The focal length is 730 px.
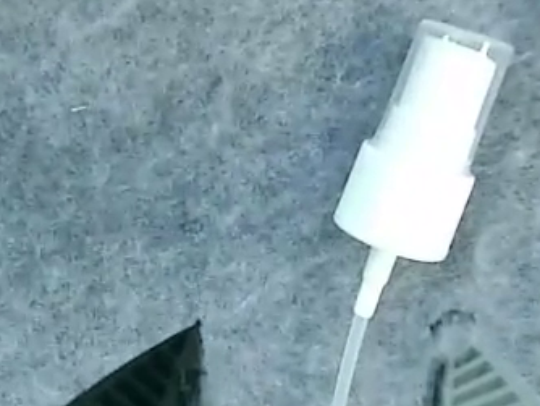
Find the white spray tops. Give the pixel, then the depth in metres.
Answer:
[414,164], 0.135 metres

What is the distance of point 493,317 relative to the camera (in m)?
0.160

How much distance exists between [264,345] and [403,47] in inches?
2.77

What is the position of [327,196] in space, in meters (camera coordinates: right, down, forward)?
(0.012, -0.001, 0.154)

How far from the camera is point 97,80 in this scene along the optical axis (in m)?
0.150

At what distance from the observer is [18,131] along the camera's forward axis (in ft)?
0.503

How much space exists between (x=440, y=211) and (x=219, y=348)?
0.198 ft

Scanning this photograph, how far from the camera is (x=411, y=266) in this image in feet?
0.518

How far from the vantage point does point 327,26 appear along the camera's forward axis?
0.145 metres

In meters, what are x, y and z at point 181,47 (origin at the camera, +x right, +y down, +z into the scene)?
(-0.018, -0.031, 0.147)

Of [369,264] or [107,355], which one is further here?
[107,355]

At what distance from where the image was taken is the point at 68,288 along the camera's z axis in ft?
0.534

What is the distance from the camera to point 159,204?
15.6 centimetres

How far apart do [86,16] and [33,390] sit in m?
0.088

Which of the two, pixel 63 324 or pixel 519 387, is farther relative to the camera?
pixel 63 324

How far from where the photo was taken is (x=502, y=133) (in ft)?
0.491

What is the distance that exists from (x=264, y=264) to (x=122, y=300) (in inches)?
1.32

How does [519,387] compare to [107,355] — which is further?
[107,355]
